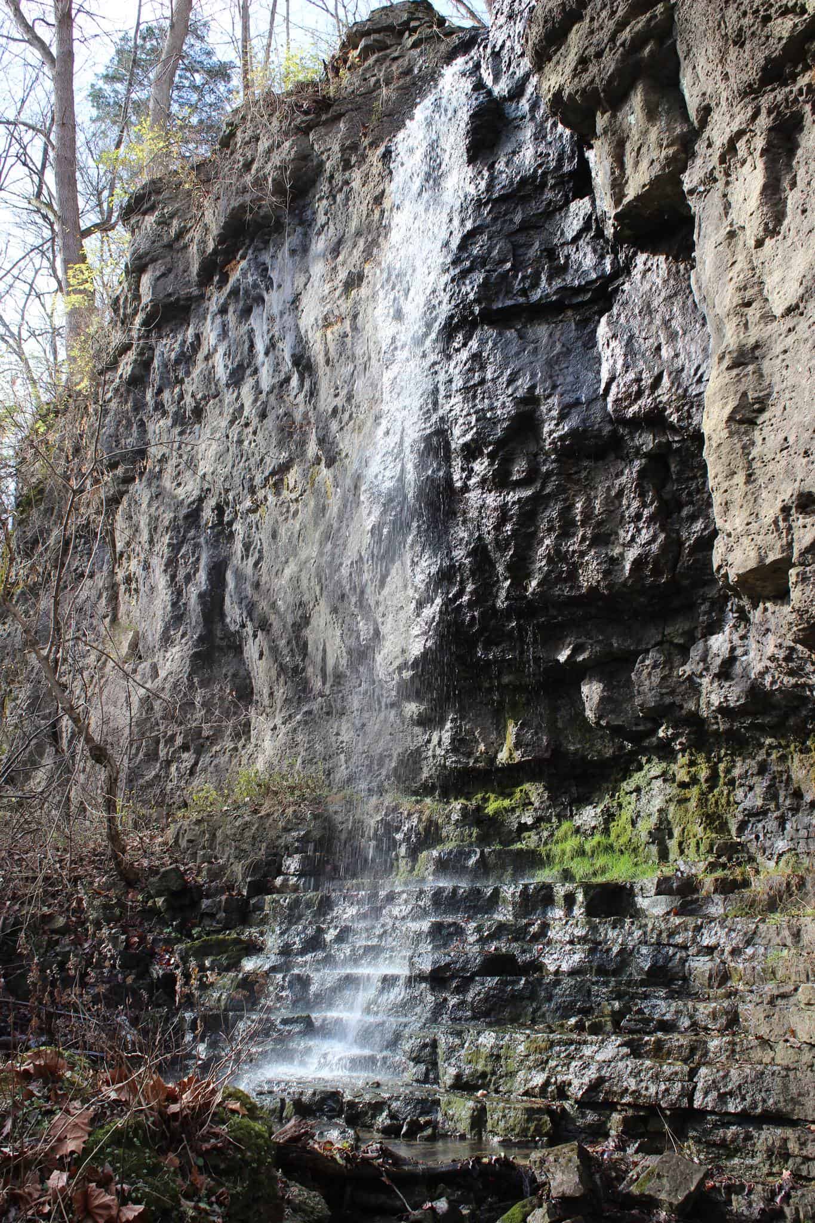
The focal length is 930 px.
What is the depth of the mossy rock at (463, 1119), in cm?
538.3
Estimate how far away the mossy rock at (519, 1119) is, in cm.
524.2
